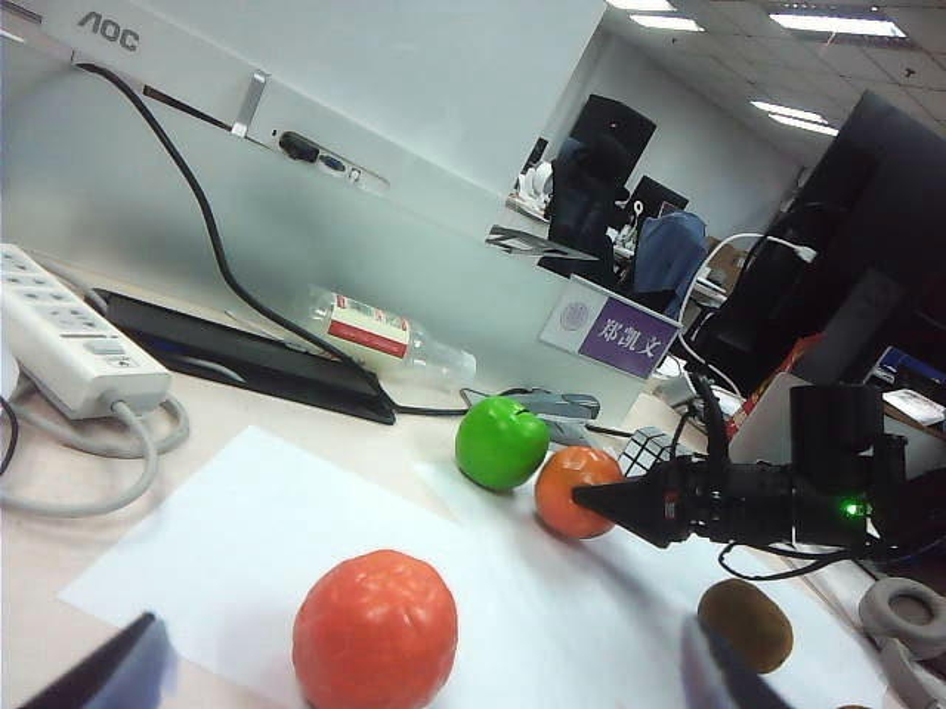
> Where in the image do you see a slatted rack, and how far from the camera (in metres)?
There isn't a slatted rack in this view.
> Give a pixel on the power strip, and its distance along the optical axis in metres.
(67,333), 0.421 meters
